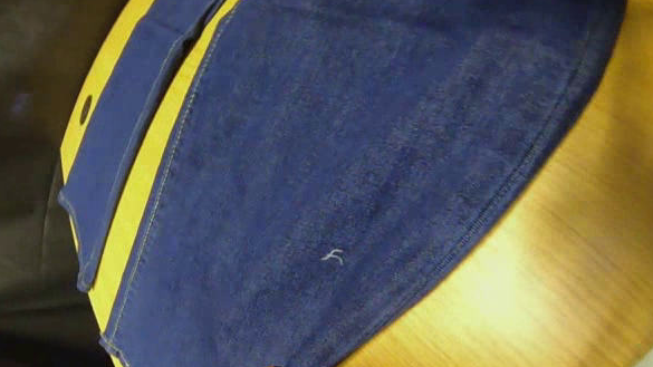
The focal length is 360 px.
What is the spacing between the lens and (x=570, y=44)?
0.080 metres

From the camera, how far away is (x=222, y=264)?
16.3 cm

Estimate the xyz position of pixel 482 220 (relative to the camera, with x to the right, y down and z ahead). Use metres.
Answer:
(0.045, 0.011, 0.096)

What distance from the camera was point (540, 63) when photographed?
8.7cm

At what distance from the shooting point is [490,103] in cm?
9.7

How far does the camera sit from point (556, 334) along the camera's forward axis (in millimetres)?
76

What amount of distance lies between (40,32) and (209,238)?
1.638ft

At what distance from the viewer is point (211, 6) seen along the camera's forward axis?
23.3 centimetres

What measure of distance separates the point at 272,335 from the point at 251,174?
82 millimetres

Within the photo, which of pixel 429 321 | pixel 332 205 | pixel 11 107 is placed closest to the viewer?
pixel 429 321

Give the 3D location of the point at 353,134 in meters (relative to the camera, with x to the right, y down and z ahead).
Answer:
(0.010, -0.020, 0.129)

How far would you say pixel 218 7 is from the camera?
22.8 cm

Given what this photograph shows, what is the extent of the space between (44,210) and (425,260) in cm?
69.8

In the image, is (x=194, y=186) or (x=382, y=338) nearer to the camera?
(x=382, y=338)

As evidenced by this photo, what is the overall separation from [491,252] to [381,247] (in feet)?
0.120

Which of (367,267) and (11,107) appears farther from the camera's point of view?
(11,107)

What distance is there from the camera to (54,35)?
1.236 ft
